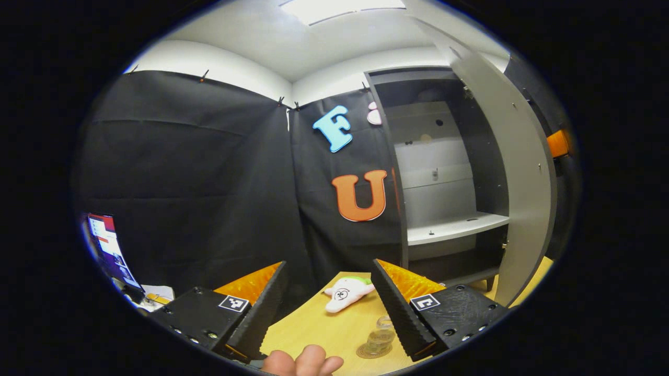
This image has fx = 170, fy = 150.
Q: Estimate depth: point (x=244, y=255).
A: roughly 66.2 centimeters
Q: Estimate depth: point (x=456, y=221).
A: roughly 52.3 centimeters
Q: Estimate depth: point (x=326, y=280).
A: roughly 91.6 centimeters
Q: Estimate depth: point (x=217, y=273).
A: roughly 53.2 centimeters
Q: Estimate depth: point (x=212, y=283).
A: roughly 49.4 centimeters
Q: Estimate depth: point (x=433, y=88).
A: roughly 44.6 centimeters
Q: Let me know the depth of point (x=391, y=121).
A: roughly 67.5 centimeters
